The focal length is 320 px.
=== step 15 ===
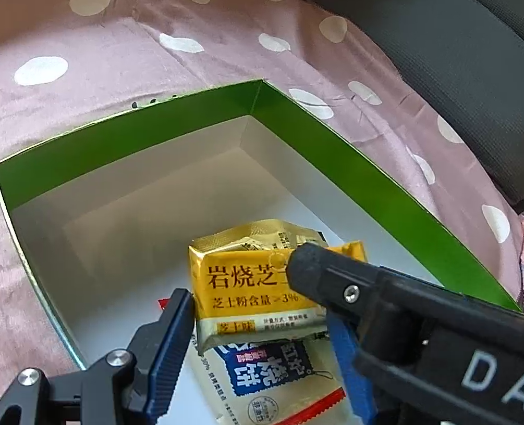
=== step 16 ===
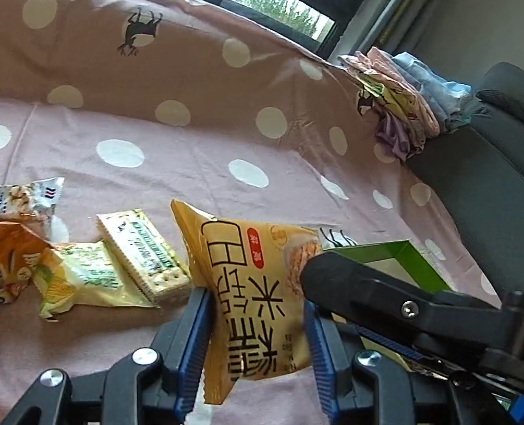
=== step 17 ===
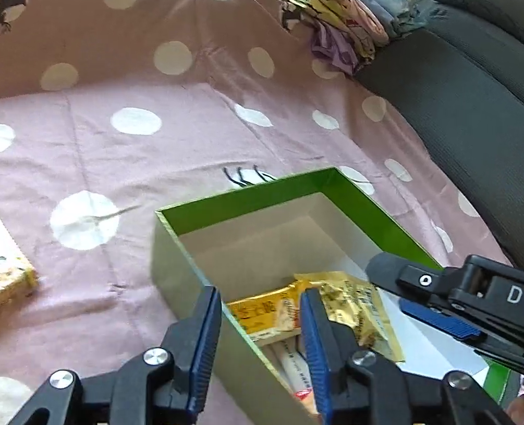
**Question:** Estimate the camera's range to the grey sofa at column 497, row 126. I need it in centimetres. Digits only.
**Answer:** 58.9

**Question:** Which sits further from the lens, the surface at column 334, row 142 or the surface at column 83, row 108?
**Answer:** surface at column 334, row 142

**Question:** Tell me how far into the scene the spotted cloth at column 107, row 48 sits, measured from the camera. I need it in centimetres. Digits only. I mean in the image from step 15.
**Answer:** 32.8

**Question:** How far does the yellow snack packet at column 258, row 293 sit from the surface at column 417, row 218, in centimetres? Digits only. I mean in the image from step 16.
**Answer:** 75.2

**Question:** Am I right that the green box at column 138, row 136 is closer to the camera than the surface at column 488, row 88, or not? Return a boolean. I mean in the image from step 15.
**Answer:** True

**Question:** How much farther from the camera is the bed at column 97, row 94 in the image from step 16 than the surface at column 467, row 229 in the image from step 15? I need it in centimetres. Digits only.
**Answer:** 10.9

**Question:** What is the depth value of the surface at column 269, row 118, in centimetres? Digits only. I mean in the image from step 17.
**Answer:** 52.0

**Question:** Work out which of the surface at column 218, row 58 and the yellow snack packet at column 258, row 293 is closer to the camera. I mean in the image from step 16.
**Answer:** yellow snack packet at column 258, row 293

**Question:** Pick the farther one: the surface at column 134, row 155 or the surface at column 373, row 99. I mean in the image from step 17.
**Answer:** surface at column 373, row 99

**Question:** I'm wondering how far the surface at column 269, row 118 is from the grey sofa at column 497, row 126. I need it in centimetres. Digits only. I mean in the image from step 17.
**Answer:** 55.2

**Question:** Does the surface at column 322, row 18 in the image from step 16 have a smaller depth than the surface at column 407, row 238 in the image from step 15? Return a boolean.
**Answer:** False

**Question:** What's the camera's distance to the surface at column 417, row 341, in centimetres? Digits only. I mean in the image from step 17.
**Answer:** 27.2

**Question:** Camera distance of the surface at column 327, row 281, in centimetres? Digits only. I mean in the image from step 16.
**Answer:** 9.6

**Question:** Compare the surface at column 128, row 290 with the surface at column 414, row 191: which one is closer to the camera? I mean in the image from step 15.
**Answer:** surface at column 128, row 290

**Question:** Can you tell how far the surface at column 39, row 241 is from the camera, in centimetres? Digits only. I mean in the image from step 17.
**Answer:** 22.2

